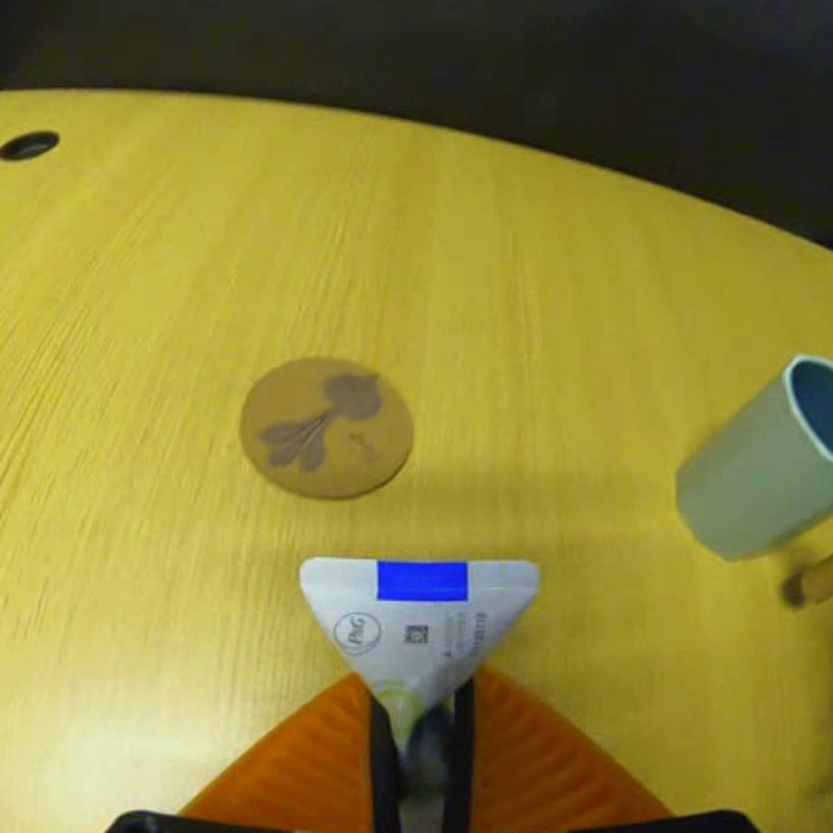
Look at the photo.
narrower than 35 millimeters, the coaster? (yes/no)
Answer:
No.
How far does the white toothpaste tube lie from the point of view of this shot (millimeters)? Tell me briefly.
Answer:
Estimated at 124 millimeters.
